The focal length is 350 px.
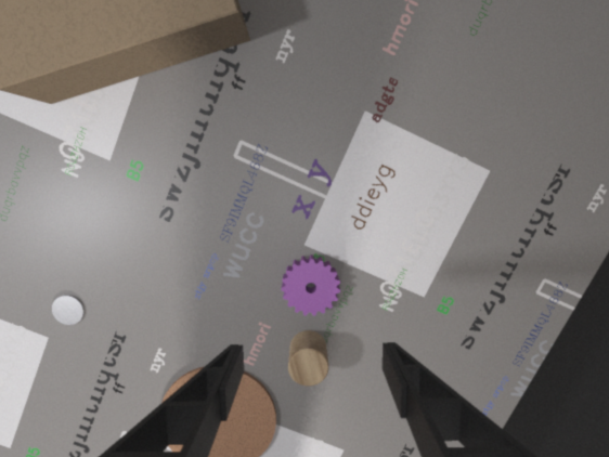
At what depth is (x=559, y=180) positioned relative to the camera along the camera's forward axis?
0.255 metres

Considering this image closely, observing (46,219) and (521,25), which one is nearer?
(521,25)

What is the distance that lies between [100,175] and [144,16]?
11.5 centimetres

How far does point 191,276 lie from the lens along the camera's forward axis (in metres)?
0.268

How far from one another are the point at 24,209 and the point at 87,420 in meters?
0.176

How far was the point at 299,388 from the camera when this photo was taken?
282 millimetres

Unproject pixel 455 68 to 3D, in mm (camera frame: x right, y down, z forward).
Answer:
(106, -112, 244)

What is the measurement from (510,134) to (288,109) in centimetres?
16.2

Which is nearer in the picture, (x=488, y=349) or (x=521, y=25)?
(x=521, y=25)

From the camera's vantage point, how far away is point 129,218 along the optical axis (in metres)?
0.261

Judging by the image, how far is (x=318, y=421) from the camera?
28.7 centimetres

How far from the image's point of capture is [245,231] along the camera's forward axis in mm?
262

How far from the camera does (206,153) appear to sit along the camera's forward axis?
254 mm

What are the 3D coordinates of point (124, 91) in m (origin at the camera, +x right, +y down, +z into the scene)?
(-0.125, -0.095, 0.247)

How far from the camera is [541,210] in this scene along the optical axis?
0.259 metres

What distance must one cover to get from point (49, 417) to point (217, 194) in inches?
9.13
